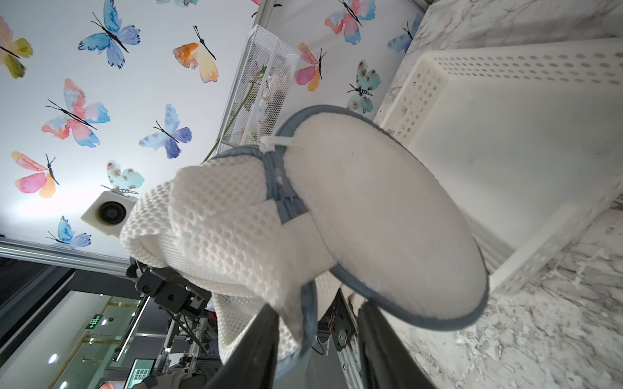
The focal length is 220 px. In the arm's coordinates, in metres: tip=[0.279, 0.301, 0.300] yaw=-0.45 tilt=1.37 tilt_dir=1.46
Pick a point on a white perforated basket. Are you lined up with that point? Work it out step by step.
White perforated basket: pixel (507, 118)
Going straight down, the gripper lands at: (583, 361)
Gap right in the picture ≈ 0.082 m, after correcting for the viewing angle (in raw pixels, the point is left of the landing spot)
Gap up in the picture ≈ 0.271 m
Picture right, in the arm's axes = (cos(yaw), sin(yaw)) = (cos(-0.45), sin(-0.45)) = (0.900, -0.435)
Picture up, in the arm's axes = (-sin(yaw), cos(yaw)) = (0.435, 0.900)
Move = gap right · picture right + gap up · picture up = 0.082 · (0.900, -0.435) + 0.271 · (0.435, 0.900) = (0.192, 0.208) m
Target = tip + move = (0.279, 0.301) + (0.192, 0.208) = (0.471, 0.509) m
Length of the move = √(0.192² + 0.208²) = 0.283 m
Lined up (within 0.02 m)? 0.283 ≥ 0.02, so no
